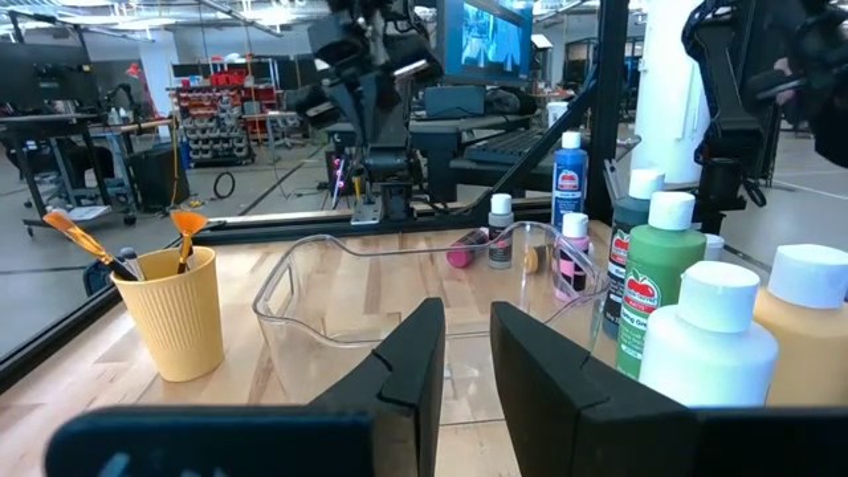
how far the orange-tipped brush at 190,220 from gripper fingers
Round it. ~14 inches
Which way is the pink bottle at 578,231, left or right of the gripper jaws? Right
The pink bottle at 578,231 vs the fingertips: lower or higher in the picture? Higher
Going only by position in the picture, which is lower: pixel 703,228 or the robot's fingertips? The robot's fingertips
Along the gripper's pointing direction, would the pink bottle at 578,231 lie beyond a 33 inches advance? No
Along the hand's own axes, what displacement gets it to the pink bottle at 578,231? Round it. Right 6 inches, then down 4 inches, then forward 15 inches
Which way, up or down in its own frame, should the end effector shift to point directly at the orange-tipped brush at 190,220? Down
